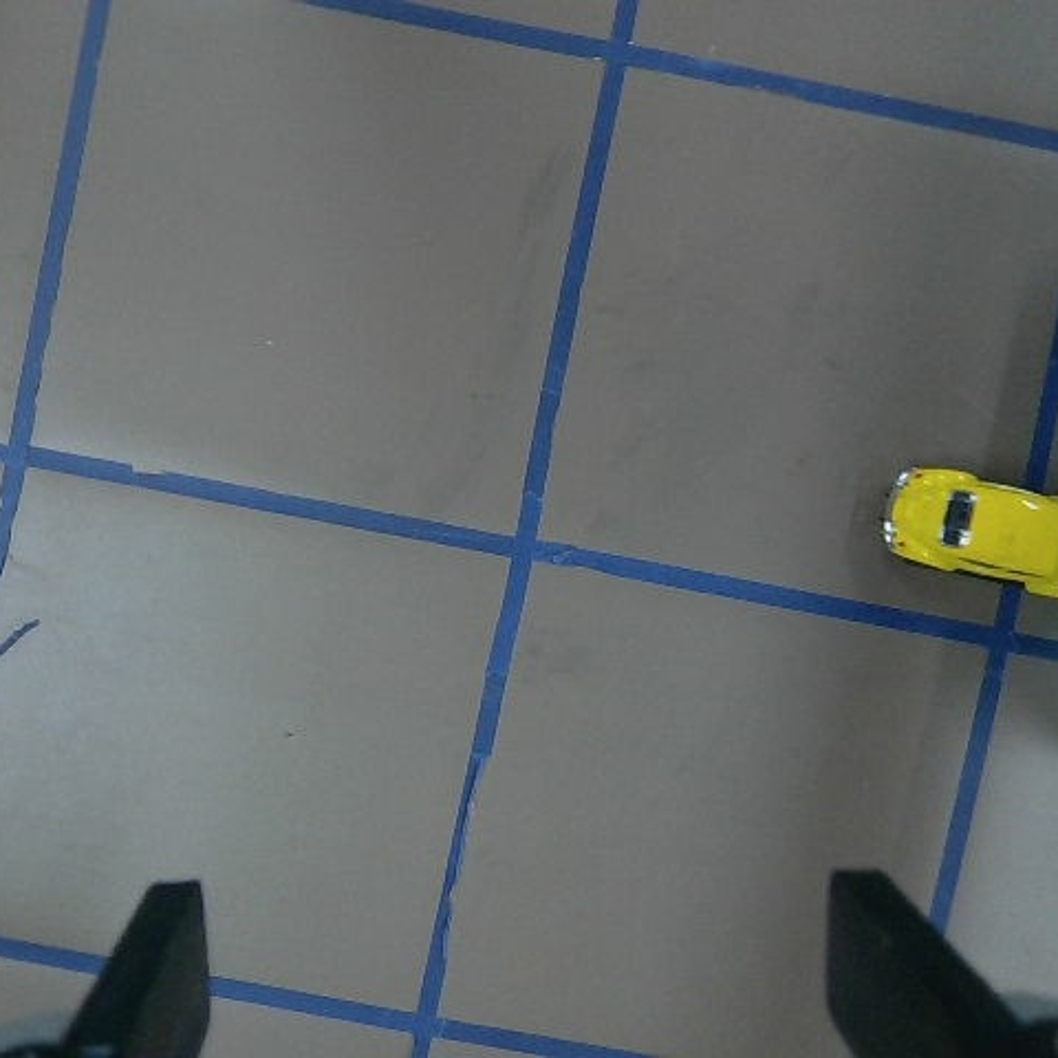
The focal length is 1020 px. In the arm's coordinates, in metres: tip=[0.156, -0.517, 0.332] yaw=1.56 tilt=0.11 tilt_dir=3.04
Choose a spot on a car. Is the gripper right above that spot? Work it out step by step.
Car: pixel (951, 519)
Going straight down, the gripper lands at: (456, 659)
Gap right in the picture ≈ 0.228 m
Gap up in the picture ≈ 0.062 m
Picture right, in the arm's axes = (cos(yaw), sin(yaw)) = (cos(1.56), sin(1.56)) = (0.011, 1.000)
Picture up, in the arm's axes = (-sin(yaw), cos(yaw)) = (-1.000, 0.011)
Move = gap right · picture right + gap up · picture up = 0.228 · (0.011, 1.000) + 0.062 · (-1.000, 0.011) = (-0.059, 0.229) m
Goal = tip + move = (0.156, -0.517) + (-0.059, 0.229) = (0.097, -0.288) m
Length of the move = √((-0.059)² + 0.229²) = 0.236 m
Lined up (within 0.02 m)? 0.236 ≥ 0.02, so no
